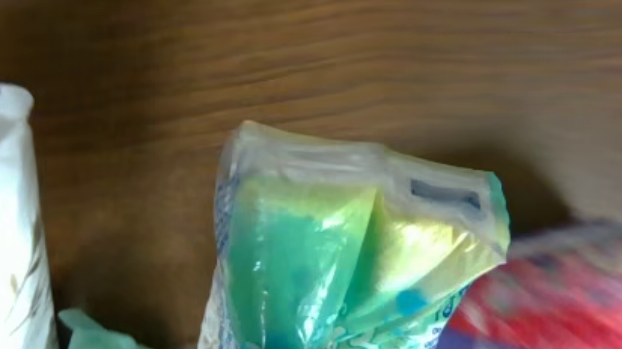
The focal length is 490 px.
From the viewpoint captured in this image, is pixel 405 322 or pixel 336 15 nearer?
pixel 405 322

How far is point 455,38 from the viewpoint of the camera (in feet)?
0.61

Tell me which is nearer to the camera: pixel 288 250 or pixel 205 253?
pixel 288 250

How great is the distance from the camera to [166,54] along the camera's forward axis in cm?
17.0

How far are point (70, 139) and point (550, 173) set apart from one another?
185 mm

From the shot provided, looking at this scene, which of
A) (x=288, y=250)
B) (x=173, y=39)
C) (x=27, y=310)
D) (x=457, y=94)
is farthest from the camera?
(x=457, y=94)

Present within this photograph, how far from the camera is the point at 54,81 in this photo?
166 mm

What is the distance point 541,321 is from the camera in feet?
0.49

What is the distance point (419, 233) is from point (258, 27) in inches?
4.18

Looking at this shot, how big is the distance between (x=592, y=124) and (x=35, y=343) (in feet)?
0.71

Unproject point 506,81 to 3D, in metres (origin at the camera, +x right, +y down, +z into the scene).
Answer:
(0.074, -0.035, 0.192)

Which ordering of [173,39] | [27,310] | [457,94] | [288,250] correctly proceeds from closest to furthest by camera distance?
[288,250] < [27,310] < [173,39] < [457,94]

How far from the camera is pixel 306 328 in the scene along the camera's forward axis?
7.9 centimetres

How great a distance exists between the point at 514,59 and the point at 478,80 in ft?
0.05

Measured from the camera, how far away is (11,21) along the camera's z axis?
16.0 centimetres

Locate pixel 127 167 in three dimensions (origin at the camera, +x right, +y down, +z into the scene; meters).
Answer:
(-0.067, -0.002, 0.175)

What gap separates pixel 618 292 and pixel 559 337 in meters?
0.02

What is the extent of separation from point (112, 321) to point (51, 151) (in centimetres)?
6.9

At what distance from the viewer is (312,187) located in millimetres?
95

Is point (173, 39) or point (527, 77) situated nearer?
point (173, 39)

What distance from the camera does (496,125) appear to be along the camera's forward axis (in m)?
0.19

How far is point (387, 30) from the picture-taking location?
0.18 m

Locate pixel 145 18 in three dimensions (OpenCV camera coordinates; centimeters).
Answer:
(-5.6, -5.3, 16.7)
